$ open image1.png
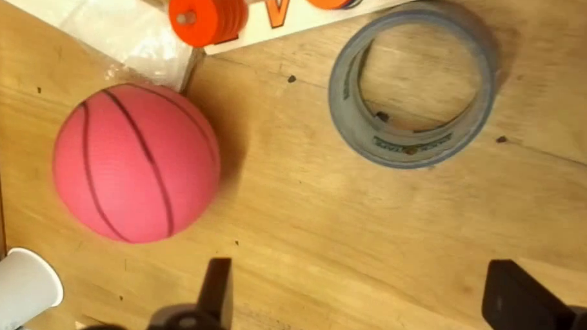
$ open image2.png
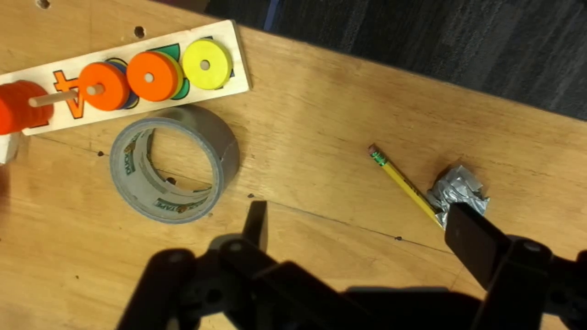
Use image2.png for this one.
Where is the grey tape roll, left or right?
left
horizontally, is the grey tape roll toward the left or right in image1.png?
right
